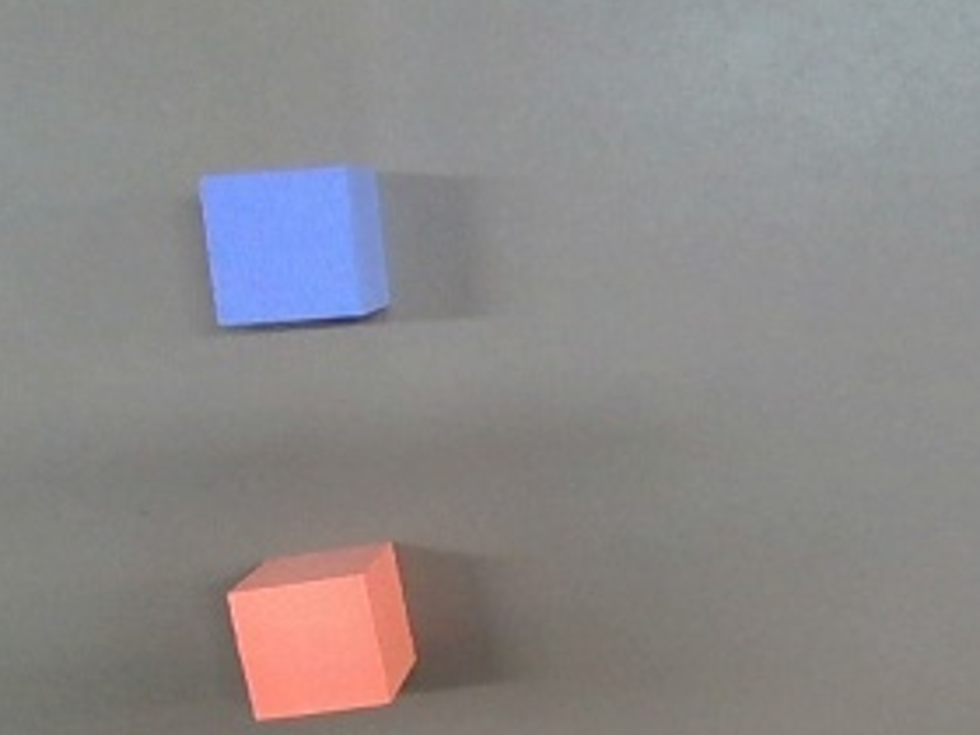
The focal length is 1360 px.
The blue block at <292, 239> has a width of 7.1 centimeters.
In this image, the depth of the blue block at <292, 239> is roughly 54.4 centimeters.
